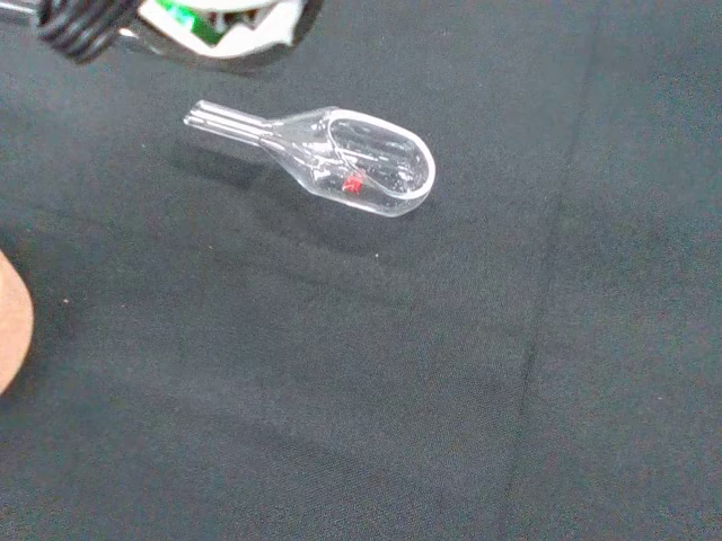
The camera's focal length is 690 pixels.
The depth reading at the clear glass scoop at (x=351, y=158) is eleven inches.
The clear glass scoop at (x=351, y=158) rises one inch from the tabletop.
